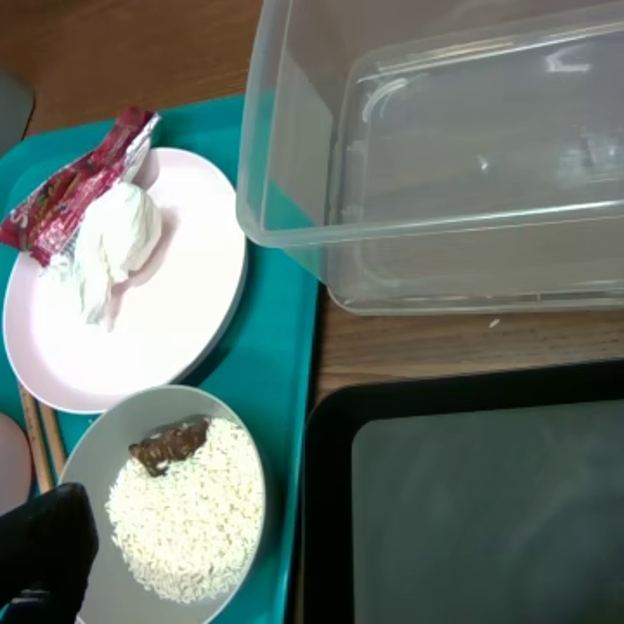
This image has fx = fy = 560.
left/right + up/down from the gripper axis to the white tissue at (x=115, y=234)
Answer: 15.5 cm to the left, then 3.2 cm down
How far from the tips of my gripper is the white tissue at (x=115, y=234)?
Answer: 31.0 cm
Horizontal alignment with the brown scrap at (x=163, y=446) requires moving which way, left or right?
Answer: left
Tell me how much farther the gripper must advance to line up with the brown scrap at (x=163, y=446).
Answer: 16.8 cm
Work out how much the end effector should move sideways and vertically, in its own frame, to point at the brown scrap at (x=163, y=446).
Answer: 10.5 cm to the left, then 11.9 cm down
